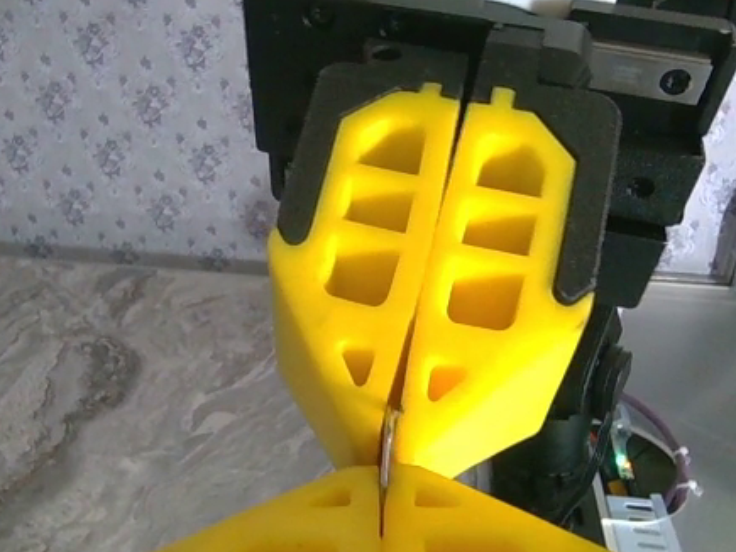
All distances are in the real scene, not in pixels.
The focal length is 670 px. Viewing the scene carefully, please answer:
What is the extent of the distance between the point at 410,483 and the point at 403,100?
65 mm

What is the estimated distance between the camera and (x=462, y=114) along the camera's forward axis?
11.9 centimetres

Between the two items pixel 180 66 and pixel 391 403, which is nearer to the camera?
pixel 391 403

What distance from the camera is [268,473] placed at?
478 millimetres

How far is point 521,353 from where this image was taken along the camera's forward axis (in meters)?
0.10

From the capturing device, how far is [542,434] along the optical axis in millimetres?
432

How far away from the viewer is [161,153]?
2.497 ft

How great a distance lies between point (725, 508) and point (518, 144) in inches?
17.59

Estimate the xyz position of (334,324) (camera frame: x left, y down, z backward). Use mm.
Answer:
(5, 7, -100)

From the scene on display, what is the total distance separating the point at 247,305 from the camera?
0.67 meters

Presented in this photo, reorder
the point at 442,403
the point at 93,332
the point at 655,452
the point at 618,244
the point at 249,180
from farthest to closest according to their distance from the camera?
1. the point at 249,180
2. the point at 93,332
3. the point at 655,452
4. the point at 618,244
5. the point at 442,403

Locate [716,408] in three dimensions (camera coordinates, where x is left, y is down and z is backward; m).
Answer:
(-0.287, 0.109, -0.546)

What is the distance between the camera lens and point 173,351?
23.79 inches

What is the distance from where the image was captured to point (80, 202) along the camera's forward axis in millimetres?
805

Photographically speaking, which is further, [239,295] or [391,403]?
[239,295]

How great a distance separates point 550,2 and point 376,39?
41 mm

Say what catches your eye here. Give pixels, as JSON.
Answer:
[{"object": "keyring", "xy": [388, 442]}]

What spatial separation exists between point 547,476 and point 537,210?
0.39 meters
